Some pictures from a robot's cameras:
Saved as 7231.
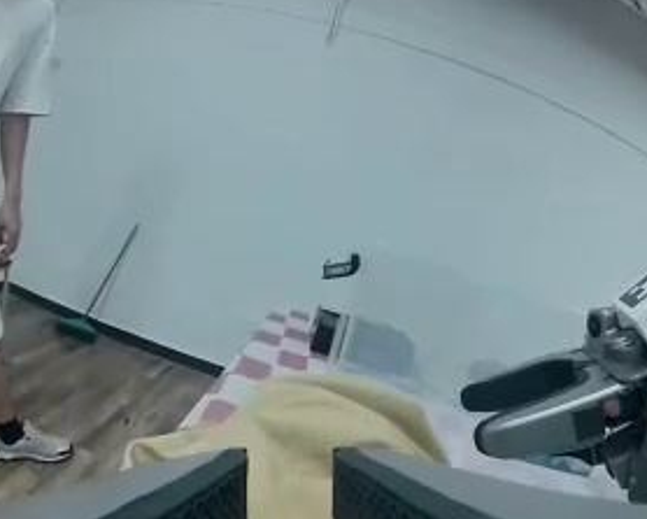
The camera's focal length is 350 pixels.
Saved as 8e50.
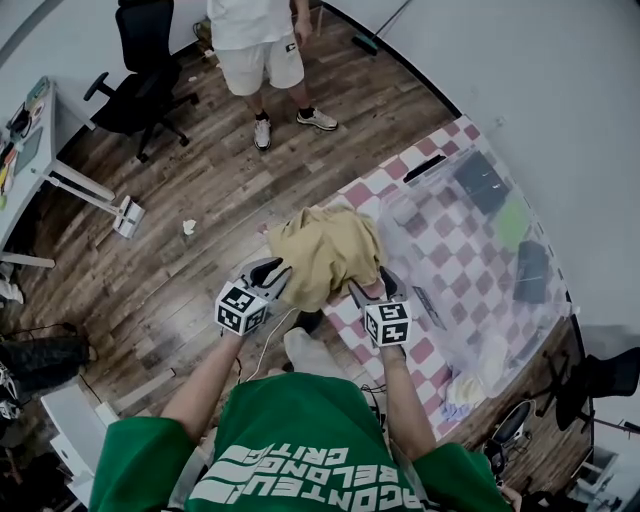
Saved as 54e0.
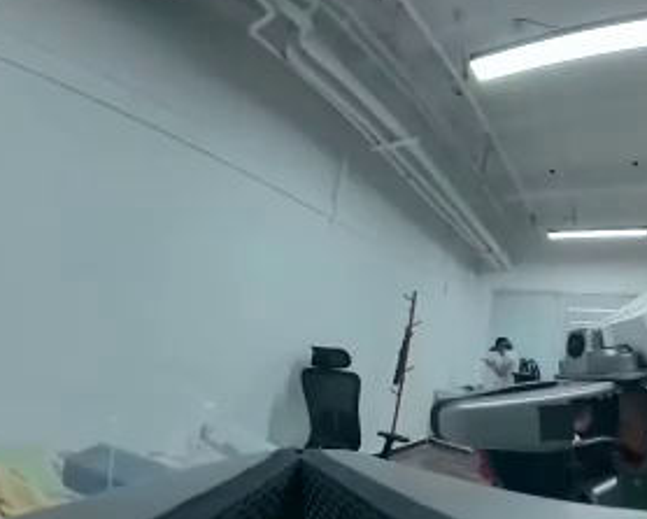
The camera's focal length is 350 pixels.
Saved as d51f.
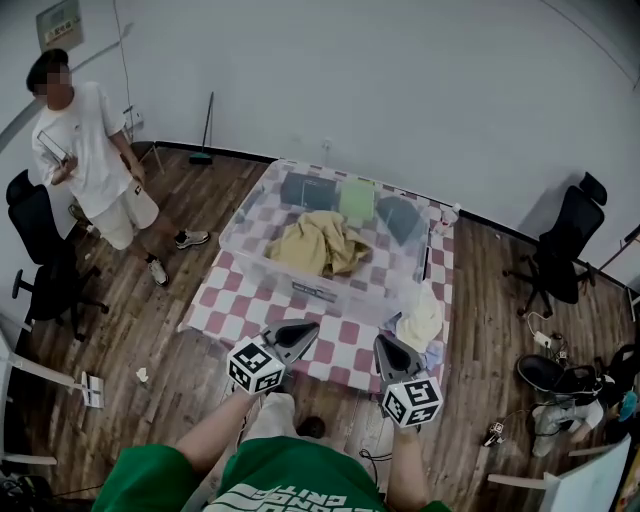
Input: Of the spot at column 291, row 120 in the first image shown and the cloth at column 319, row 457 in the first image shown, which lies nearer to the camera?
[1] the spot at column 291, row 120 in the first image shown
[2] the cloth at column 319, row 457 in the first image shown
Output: [2]
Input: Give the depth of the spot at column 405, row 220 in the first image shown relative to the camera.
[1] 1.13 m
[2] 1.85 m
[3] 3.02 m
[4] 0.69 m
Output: [2]
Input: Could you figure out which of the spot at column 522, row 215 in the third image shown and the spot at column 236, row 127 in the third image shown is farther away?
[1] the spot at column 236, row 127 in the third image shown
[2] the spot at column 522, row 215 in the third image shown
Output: [2]
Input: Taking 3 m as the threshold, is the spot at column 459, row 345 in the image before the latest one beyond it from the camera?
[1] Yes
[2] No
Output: [1]
